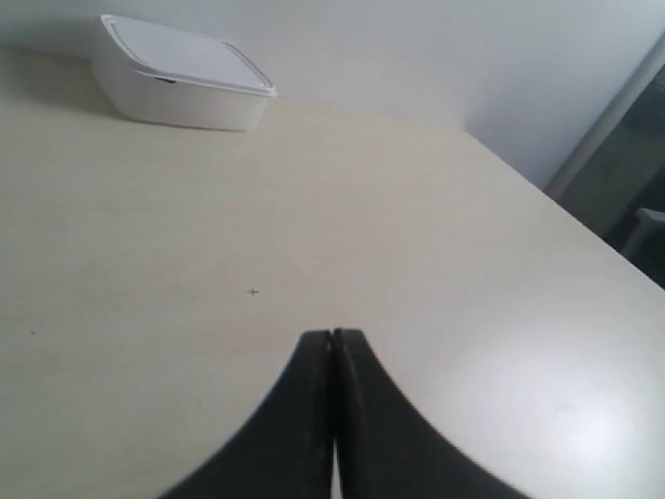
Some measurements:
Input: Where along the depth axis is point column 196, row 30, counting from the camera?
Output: About 65.0cm
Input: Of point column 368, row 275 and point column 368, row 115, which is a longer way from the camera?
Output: Point column 368, row 115
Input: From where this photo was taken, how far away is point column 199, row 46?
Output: About 63.0cm
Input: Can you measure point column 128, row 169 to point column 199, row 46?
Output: About 22.4cm
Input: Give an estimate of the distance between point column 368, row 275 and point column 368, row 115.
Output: About 46.7cm
